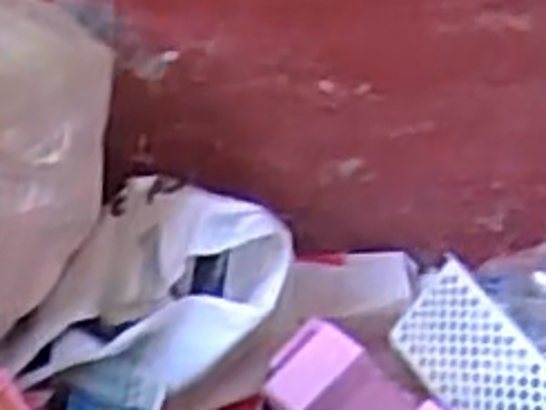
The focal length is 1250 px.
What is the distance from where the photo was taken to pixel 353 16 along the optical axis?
123.3 cm

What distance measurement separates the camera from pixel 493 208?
4.527ft

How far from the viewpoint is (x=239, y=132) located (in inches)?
51.88

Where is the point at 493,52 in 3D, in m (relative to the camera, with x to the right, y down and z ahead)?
(0.227, -0.157, 1.281)

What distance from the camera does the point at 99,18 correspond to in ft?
4.09

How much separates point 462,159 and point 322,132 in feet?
0.52

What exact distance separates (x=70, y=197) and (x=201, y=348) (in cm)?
21.2

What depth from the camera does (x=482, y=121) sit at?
133.0 centimetres

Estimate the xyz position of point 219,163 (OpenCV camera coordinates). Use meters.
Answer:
(-0.056, -0.044, 1.339)

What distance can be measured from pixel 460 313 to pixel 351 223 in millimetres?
294

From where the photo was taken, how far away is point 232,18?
123.1 centimetres

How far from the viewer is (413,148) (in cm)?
134.0

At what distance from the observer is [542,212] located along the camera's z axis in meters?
1.38

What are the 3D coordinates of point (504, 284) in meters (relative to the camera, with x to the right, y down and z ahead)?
(0.224, 0.076, 1.194)

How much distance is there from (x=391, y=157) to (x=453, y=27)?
0.17 metres

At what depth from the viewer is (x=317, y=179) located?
136.1 cm

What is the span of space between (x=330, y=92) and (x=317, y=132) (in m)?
0.05
